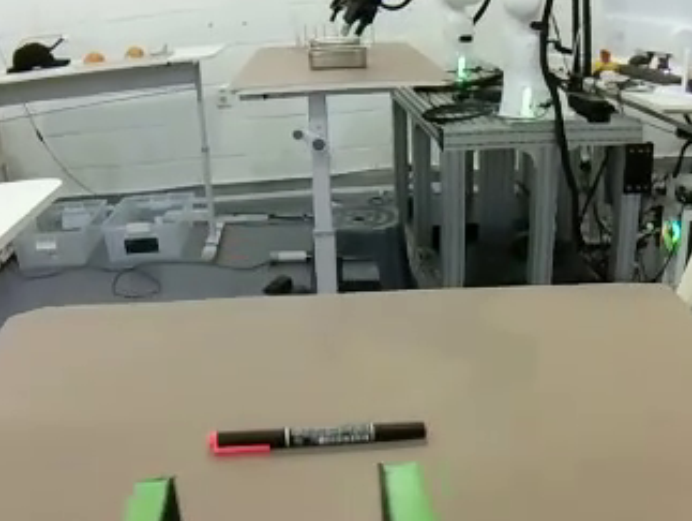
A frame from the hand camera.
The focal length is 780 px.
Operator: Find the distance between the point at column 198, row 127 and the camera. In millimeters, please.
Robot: 4083 mm
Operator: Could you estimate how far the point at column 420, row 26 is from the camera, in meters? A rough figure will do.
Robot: 3.88 m
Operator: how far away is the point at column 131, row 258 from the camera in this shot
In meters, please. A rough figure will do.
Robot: 3.33 m
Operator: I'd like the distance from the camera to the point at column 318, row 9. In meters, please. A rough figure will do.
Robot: 3.92 m
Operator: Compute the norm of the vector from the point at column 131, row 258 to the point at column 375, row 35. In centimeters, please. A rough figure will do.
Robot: 168 cm
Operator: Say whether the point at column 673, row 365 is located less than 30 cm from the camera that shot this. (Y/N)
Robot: N
